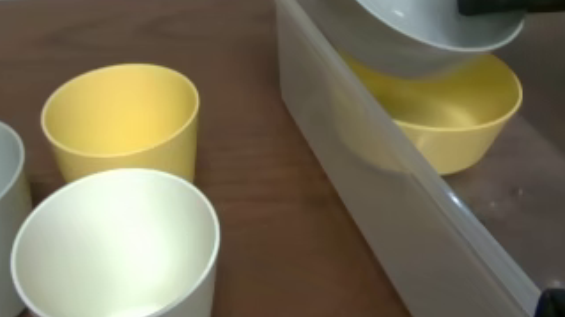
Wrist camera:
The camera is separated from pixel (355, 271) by 31 centimetres.
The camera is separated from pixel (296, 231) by 33 centimetres.
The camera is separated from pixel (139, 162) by 25 centimetres.
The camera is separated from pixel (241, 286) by 30 centimetres.
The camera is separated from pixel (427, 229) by 24 centimetres.
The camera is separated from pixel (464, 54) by 30 centimetres.
